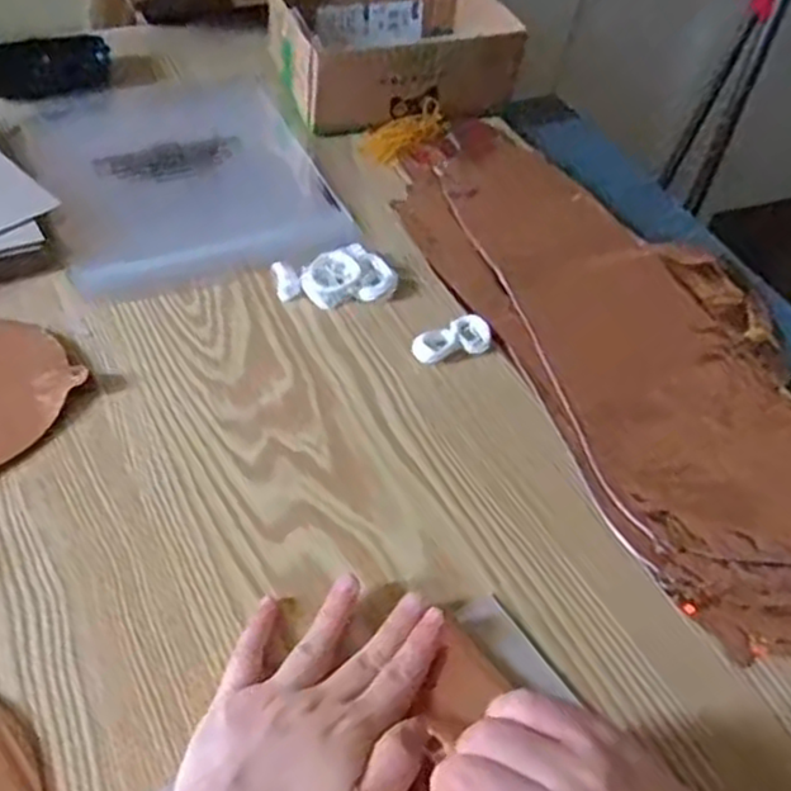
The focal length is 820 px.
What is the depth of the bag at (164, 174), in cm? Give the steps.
Opposite edges: (12, 138), (360, 236)
True span ≈ 27.0 cm
Span in pixels = √((360 - 12)² + (236 - 138)²) = 362 px
Depth = focal length × true span / span in pixels = 820 × 27.0 / 362 = 61.2 cm
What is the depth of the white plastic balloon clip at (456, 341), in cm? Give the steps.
Opposite edges: (411, 348), (491, 330)
True span ≈ 5.2 cm
Span in pixels = √((491 - 411)² + (348 - 330)²) = 82 px
Depth = focal length × true span / span in pixels = 820 × 5.2 / 82 = 52.0 cm
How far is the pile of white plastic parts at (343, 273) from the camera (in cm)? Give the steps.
Opposite edges: (301, 287), (396, 272)
True span ≈ 6.4 cm
Span in pixels = √((396 - 301)² + (287 - 272)²) = 96 px
Depth = focal length × true span / span in pixels = 820 × 6.4 / 96 = 54.7 cm
